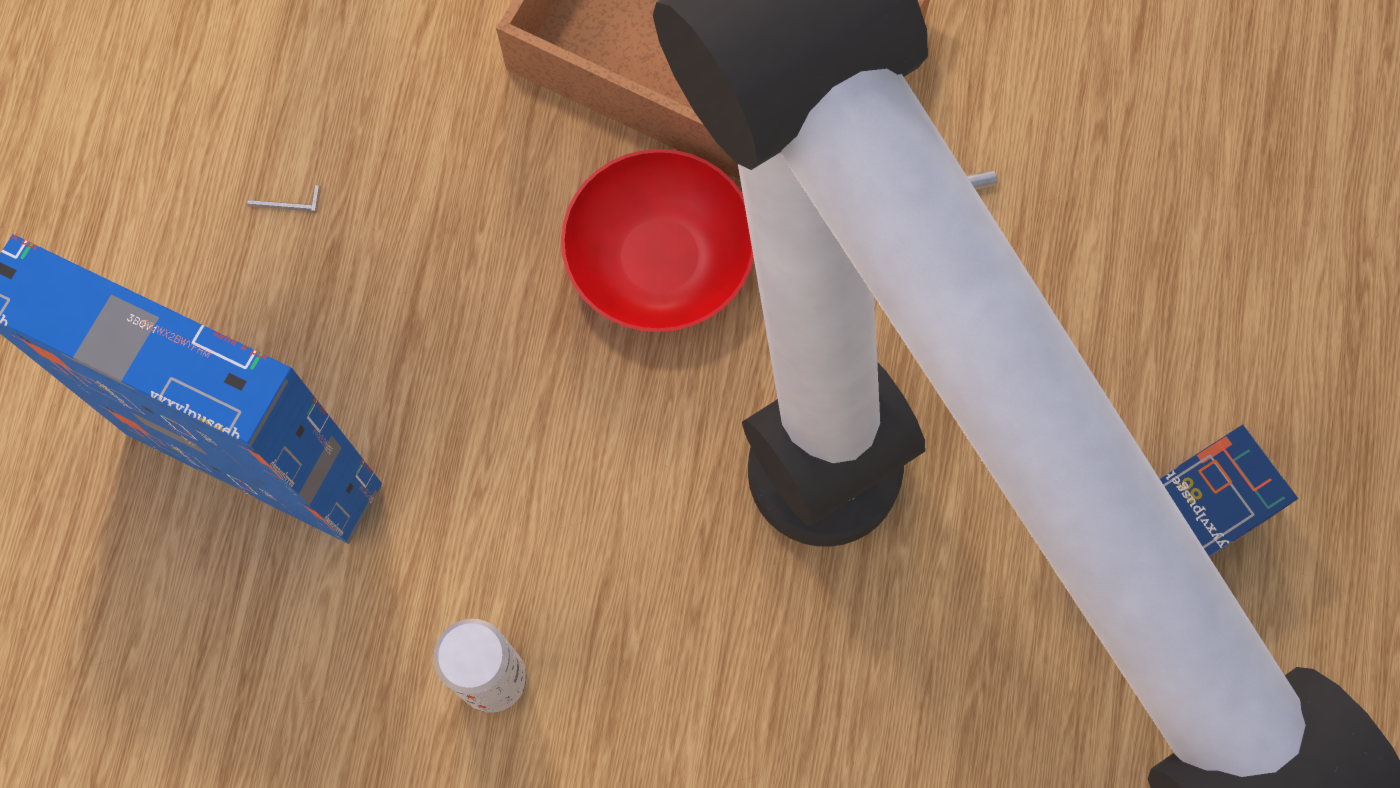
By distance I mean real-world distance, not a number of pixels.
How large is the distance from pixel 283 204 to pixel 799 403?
1.749 feet

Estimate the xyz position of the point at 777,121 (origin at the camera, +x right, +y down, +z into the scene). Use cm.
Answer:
(3.7, -12.9, 84.2)

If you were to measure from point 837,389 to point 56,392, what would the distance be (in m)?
0.674

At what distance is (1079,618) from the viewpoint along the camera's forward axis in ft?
4.563

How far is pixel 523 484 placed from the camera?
142.3 centimetres

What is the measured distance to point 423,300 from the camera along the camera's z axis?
146.6 centimetres

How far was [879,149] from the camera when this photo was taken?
85.3 centimetres

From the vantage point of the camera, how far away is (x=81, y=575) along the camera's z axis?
1.405m

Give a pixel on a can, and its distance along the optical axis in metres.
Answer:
(480, 665), 1.250 metres

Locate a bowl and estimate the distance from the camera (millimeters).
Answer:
[657, 240], 1475 millimeters

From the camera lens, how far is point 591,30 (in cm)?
152.9

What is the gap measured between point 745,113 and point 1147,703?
37.8 cm

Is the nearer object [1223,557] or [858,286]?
[858,286]

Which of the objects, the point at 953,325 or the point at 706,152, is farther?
the point at 706,152

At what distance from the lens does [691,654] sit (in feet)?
4.544

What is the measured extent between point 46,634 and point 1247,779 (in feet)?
3.025

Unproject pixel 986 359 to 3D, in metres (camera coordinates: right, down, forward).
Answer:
(0.141, -0.017, 0.876)

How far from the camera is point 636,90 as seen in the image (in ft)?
4.708

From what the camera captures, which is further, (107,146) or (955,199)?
(107,146)
